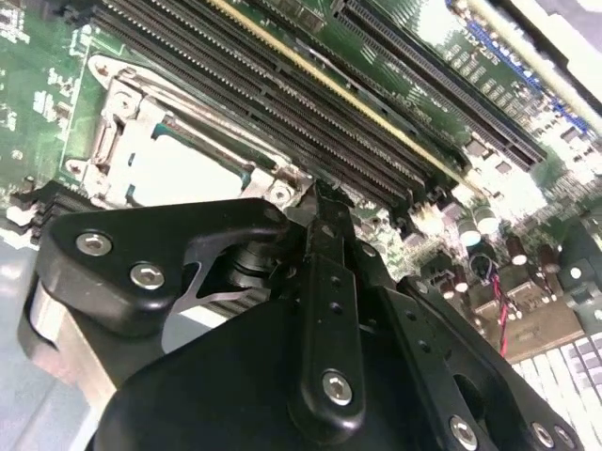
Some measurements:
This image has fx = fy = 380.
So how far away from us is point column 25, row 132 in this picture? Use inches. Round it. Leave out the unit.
6
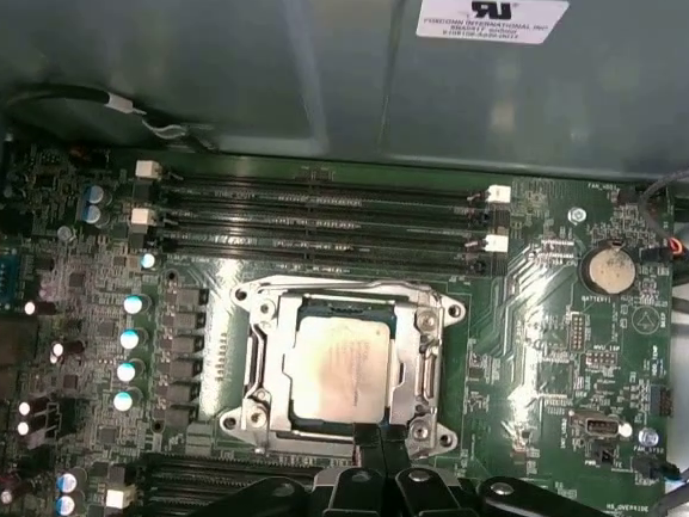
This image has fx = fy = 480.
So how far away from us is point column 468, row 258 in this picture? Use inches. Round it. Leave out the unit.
8
